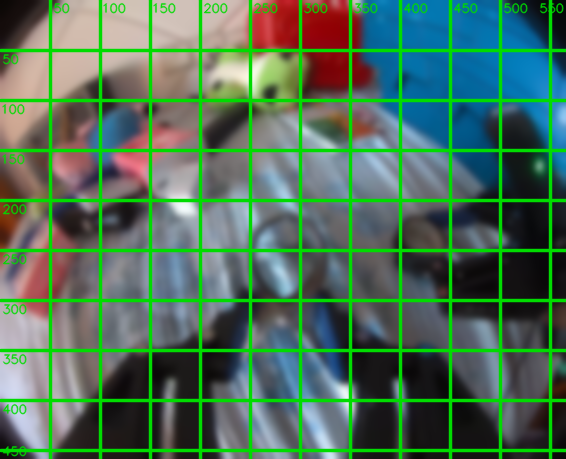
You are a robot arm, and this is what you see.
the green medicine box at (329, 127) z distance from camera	26.9cm
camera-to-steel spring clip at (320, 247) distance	13.4cm
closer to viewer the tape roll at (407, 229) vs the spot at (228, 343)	the spot at (228, 343)
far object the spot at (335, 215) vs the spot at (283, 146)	the spot at (283, 146)
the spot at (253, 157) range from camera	26.2cm
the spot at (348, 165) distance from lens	24.8cm
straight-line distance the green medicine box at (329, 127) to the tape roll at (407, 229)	18.1cm
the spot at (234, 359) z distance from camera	6.9cm
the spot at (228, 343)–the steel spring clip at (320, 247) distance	8.3cm
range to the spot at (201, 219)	20.7cm
